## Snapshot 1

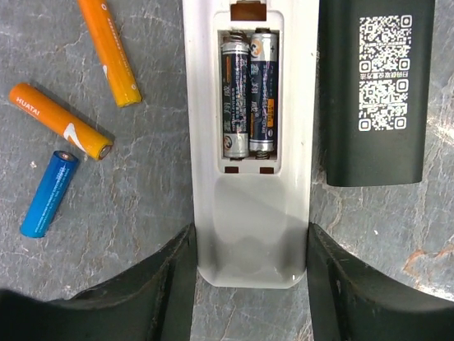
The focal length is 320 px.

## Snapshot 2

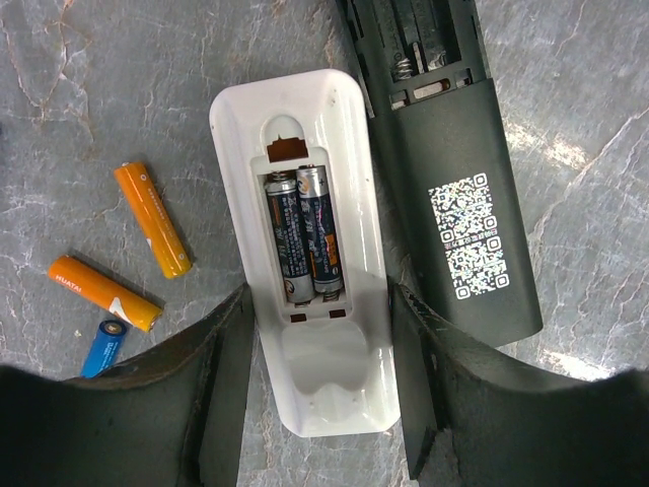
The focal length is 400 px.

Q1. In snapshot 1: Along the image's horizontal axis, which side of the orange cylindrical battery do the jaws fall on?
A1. right

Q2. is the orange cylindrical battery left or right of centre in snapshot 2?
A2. left

